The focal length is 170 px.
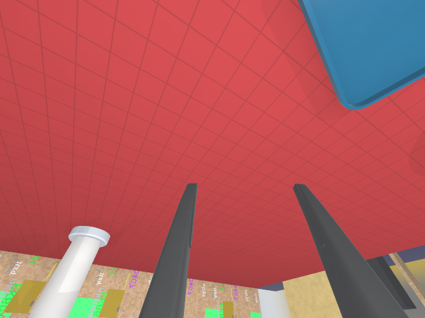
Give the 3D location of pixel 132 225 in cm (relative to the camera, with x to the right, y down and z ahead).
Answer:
(-19.5, 16.3, 41.2)

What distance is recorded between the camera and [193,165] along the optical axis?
0.267 metres

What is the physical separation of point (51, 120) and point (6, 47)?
7.8 centimetres

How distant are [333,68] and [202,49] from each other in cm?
12.7

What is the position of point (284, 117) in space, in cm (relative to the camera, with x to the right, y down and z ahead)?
(8.8, -5.1, 20.8)

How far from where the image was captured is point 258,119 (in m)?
0.211

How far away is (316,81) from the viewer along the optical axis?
0.179 meters

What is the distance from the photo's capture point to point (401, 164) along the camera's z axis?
0.855ft

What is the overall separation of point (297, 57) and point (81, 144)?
29.1cm

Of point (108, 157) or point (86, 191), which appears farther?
point (86, 191)

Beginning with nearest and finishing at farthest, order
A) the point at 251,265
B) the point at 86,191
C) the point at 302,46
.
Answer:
the point at 302,46 → the point at 86,191 → the point at 251,265

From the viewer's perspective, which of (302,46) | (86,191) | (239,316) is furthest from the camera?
(239,316)

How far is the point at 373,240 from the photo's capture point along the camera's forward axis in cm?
46.1

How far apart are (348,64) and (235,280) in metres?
0.894

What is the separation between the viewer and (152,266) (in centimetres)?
64.1

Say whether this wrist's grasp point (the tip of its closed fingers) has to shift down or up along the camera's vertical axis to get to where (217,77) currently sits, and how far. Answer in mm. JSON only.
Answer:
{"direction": "up", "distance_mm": 105}

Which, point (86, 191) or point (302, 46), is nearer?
point (302, 46)

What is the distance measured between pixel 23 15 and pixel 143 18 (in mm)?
102

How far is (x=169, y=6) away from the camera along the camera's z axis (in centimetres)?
14.0

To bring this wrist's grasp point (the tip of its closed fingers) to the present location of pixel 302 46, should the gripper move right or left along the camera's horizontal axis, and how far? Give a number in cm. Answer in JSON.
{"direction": "right", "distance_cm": 6.1}

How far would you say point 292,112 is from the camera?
0.204m

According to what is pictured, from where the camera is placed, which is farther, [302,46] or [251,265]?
[251,265]

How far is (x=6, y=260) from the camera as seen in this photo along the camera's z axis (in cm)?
53.4

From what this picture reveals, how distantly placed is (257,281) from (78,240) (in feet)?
2.528

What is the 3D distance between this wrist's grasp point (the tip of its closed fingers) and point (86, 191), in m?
0.329

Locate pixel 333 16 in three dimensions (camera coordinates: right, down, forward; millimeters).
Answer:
(101, -119, 141)

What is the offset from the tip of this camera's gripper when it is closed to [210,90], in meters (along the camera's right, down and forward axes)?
(-0.025, -0.095, 0.066)
